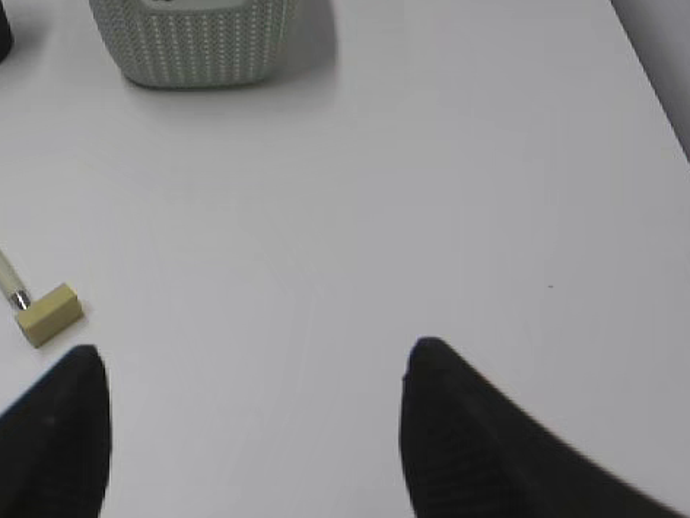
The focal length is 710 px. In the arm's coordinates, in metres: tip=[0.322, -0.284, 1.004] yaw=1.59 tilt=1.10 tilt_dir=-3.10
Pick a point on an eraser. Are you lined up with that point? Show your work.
Eraser: pixel (48, 314)
Going straight down, the gripper lands: below the picture
Gap right in the picture ≈ -0.112 m
Gap up in the picture ≈ 0.151 m
Picture right, in the arm's axes = (cos(yaw), sin(yaw)) = (cos(1.59), sin(1.59)) = (-0.019, 1.000)
Picture up, in the arm's axes = (-sin(yaw), cos(yaw)) = (-1.000, -0.019)
Move = gap right * picture right + gap up * picture up = -0.112 * (-0.019, 1.000) + 0.151 * (-1.000, -0.019) = (-0.149, -0.115) m
Target = tip + move = (0.322, -0.284) + (-0.149, -0.115) = (0.173, -0.399) m
Distance to move = sqrt((-0.149)^2 + (-0.115)^2) = 0.188 m
Lined up (within 0.02 m)? 0.188 >= 0.02, so no
